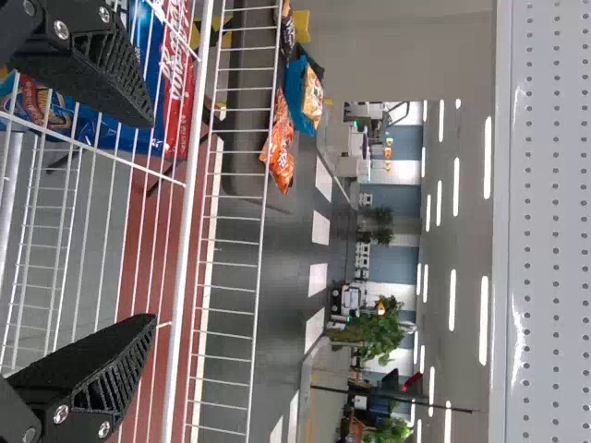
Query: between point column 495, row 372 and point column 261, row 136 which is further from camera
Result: Point column 261, row 136
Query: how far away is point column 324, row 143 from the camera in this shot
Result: 6.280 meters
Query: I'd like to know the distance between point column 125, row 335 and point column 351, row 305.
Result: 8.377 meters
